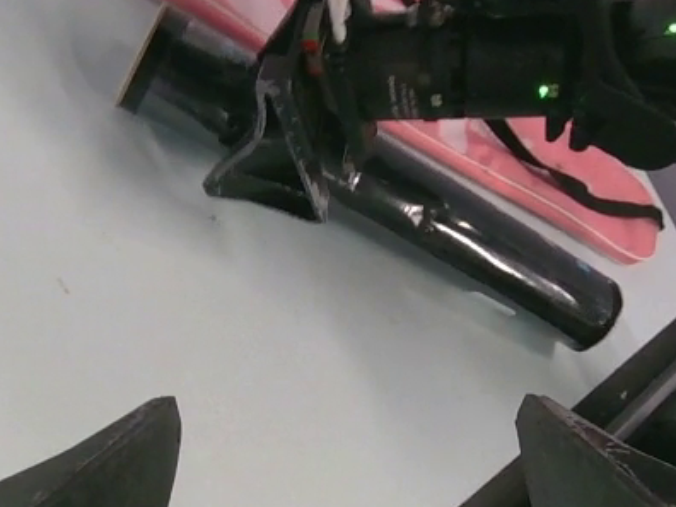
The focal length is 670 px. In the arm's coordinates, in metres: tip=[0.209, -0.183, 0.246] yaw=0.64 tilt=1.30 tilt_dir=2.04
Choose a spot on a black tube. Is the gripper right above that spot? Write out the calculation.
Black tube: pixel (190, 72)
Where the gripper would land: (105, 499)
Gap right in the picture ≈ 0.007 m
Gap up in the picture ≈ 0.240 m
Picture right, in the arm's axes = (cos(yaw), sin(yaw)) = (cos(0.64), sin(0.64)) = (0.802, 0.597)
Picture up, in the arm's axes = (-sin(yaw), cos(yaw)) = (-0.597, 0.802)
Move = gap right × picture right + gap up × picture up = 0.007 × (0.802, 0.597) + 0.240 × (-0.597, 0.802) = (-0.138, 0.197) m
Target = tip + move = (0.209, -0.183) + (-0.138, 0.197) = (0.071, 0.014) m
Distance to move = √((-0.138)² + 0.197²) = 0.241 m
Lined up (within 0.02 m)? 0.241 ≥ 0.02, so no
